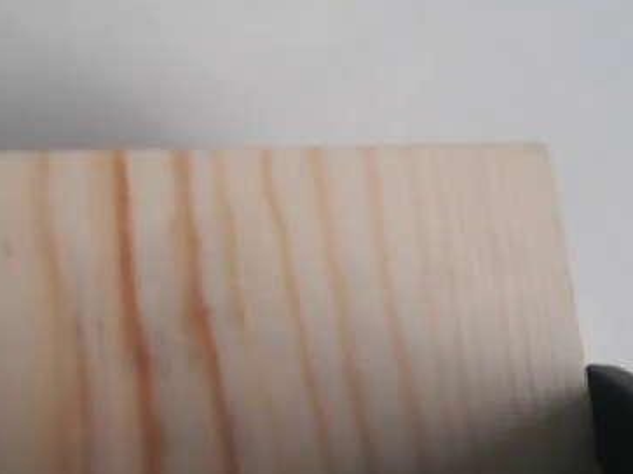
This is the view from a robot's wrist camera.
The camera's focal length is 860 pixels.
From the camera, how far is point x=13, y=117?
Answer: 16.3 cm
Could you check which is nearer to the camera, point x=576, y=4 or point x=339, y=82?
Answer: point x=339, y=82
Point x=307, y=342 and point x=333, y=23: which is further from the camera?
Answer: point x=333, y=23
Camera distance of point x=122, y=223?
Answer: 9.3 cm
What distance is point x=515, y=178 from the camera at?
Answer: 11.4 cm
Can you measure point x=122, y=223 to point x=333, y=23?
Answer: 11.5 cm
Checking: how far is point x=307, y=342 from point x=13, y=117?
Answer: 9.4 cm
